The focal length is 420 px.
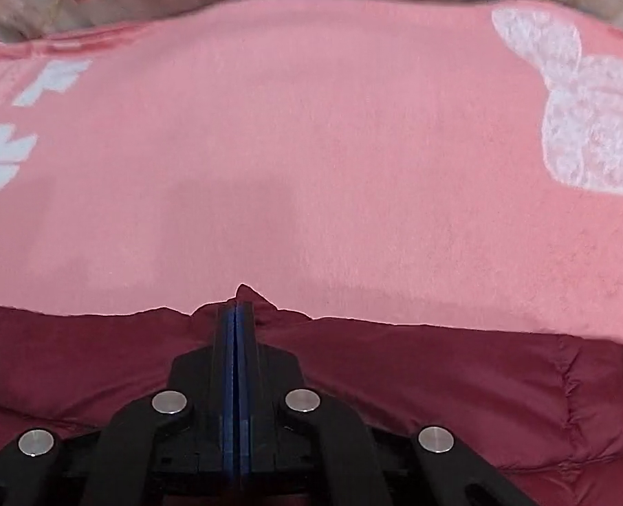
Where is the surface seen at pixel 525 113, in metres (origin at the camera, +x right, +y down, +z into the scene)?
(0.183, -0.109, 0.311)

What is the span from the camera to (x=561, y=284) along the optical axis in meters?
0.222

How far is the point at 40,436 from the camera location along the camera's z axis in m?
0.059

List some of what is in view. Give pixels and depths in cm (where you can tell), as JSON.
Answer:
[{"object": "maroon quilted jacket", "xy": [473, 403]}, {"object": "pink blanket", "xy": [267, 163], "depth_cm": 30.9}]

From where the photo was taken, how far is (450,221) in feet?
0.854

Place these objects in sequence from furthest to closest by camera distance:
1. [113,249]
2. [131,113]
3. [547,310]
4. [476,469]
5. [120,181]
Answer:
[131,113] > [120,181] > [113,249] > [547,310] > [476,469]

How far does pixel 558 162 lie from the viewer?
0.914 feet

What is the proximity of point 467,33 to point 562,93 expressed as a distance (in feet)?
0.417

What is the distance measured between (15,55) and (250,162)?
45.7 cm

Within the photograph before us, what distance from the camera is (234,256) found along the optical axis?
26.6 centimetres

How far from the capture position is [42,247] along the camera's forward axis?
28.5 cm

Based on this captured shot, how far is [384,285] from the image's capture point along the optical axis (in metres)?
0.242

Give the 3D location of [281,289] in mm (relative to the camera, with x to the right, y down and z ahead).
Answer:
(-17, 21, 248)

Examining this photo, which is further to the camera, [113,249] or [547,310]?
[113,249]

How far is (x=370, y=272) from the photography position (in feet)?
0.815

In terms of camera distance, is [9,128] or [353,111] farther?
[9,128]

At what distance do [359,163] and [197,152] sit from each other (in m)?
0.130

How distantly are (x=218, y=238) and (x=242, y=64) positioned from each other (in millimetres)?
194
